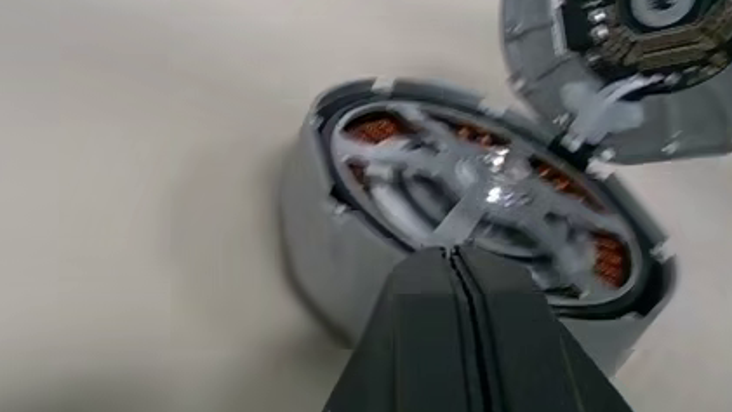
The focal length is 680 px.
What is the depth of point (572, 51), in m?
0.20
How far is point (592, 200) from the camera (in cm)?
17.3
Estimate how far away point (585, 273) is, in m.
0.15
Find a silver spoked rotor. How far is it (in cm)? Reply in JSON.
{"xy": [440, 174], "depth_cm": 16.2}
